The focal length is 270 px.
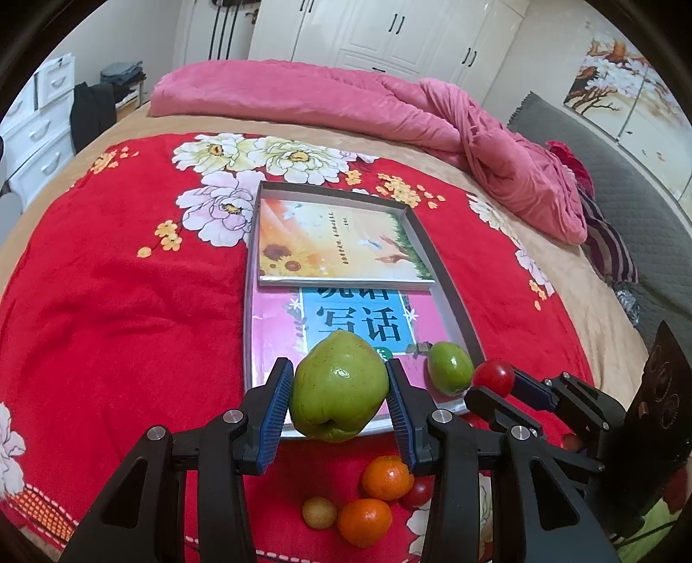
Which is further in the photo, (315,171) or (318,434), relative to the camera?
(315,171)

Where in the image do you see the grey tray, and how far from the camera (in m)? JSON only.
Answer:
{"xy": [450, 299], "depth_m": 0.300}

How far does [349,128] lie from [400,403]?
0.703 metres

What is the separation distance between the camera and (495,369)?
138 mm

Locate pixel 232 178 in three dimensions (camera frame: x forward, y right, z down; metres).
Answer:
(0.336, -0.157, -0.170)

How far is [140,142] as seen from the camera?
333 mm

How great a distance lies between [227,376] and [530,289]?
1.546ft

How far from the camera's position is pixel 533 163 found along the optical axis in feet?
1.702

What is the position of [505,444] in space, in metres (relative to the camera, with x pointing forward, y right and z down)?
(0.063, 0.052, 0.046)

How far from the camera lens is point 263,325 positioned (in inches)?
9.08

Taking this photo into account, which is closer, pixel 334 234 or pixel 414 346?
pixel 414 346

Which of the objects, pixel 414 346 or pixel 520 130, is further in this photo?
pixel 520 130

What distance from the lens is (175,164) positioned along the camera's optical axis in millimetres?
319

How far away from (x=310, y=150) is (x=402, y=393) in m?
0.474

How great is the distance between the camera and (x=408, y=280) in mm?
302

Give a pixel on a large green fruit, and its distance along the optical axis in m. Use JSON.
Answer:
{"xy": [339, 386], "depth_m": 0.092}

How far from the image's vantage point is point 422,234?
0.356m

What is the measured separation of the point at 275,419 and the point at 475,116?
929 mm

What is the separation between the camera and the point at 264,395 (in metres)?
0.088
